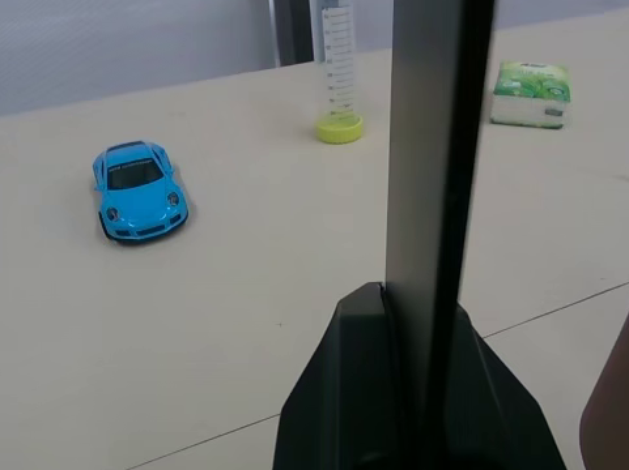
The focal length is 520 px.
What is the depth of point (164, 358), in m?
0.21
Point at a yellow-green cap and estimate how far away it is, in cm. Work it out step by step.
Position in the image: (334, 132)
Edges: (317, 133), (361, 128)
Size in pixels = sqrt((361 - 317)^2 + (133 - 128)^2) = 44 px
Actual size: about 3.2 cm
Depth = focal length * actual size / size in pixels = 520 * 3.2 / 44 = 37.8 cm
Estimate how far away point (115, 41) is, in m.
0.60
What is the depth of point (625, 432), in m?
0.09
